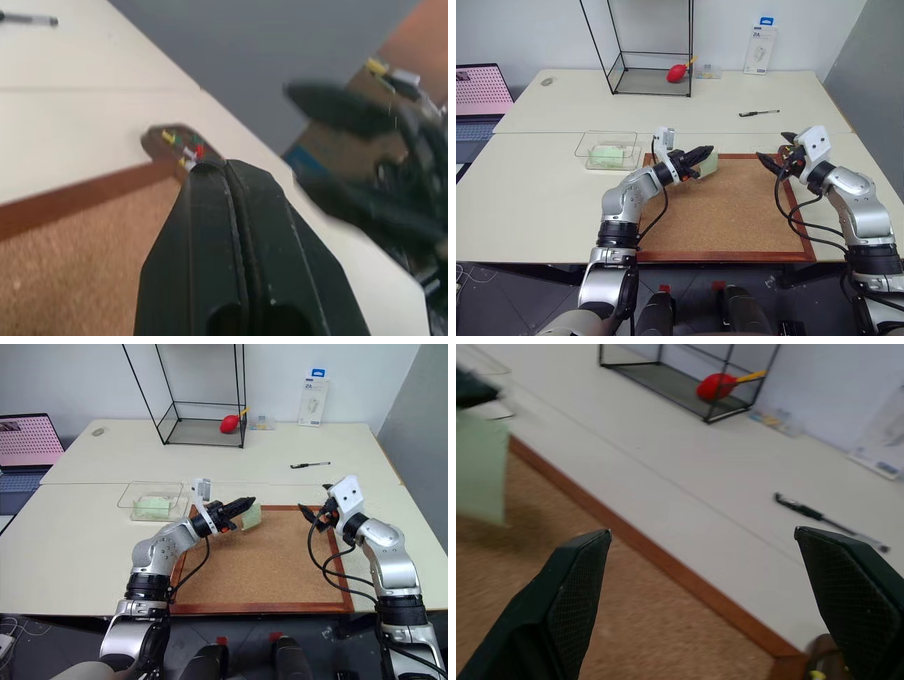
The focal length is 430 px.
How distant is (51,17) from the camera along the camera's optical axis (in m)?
0.426

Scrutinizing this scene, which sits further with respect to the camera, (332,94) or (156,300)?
(332,94)

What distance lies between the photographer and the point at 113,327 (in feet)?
0.611

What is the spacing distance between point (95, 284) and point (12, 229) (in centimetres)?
4.6

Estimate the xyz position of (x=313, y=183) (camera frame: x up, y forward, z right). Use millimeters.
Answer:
(-7, 199, 40)

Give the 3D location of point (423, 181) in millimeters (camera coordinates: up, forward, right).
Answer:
(-6, 218, 98)

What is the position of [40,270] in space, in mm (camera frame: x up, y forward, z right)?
(-45, 181, -80)

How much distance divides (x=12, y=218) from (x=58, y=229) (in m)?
0.024

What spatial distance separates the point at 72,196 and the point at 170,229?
0.576 feet

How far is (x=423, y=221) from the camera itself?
208mm

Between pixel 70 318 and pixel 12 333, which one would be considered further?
pixel 70 318

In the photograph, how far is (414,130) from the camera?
23.1 centimetres

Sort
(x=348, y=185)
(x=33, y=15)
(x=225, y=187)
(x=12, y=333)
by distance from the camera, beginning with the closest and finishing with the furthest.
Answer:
(x=225, y=187), (x=12, y=333), (x=348, y=185), (x=33, y=15)

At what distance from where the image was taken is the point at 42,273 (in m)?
0.181

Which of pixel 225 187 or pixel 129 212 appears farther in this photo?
pixel 129 212

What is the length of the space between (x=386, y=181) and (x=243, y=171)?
0.168 metres

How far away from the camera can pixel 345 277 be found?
0.219ft

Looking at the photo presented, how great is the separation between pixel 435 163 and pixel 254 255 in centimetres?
18.3

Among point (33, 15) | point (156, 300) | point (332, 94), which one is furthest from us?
point (33, 15)

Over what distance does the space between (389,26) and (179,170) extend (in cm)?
50.5

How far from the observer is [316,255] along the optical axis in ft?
0.224

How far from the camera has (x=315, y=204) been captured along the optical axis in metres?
0.205

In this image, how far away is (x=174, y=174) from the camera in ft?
1.083
